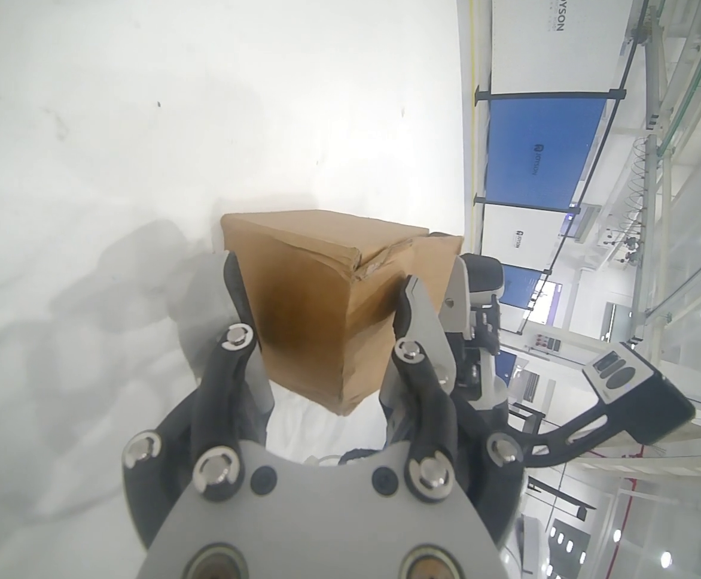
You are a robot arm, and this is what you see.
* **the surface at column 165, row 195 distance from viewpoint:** 11.2 cm
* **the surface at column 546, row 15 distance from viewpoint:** 197.3 cm
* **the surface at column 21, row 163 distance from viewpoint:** 7.1 cm
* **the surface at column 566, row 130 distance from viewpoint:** 263.7 cm
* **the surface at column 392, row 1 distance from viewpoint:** 21.0 cm
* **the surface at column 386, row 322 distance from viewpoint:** 12.8 cm
